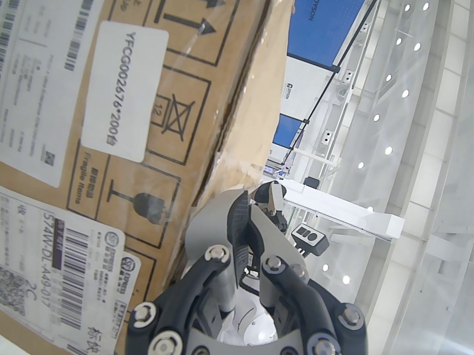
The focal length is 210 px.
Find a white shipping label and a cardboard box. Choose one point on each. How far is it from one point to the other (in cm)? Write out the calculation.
White shipping label: pixel (129, 53), depth ≈ 7.8 cm
Cardboard box: pixel (214, 118), depth ≈ 8.0 cm
Offset across the image ≈ 4.1 cm
Depth offset = 8.0 - 7.8 = 0.2 cm
Straight-line distance = √(offset across the image² + depth offset²) = √(4.1² + 0.2²) = 4.1 cm
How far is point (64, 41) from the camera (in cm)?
8.0
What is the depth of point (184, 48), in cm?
7.5
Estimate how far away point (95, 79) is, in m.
0.081
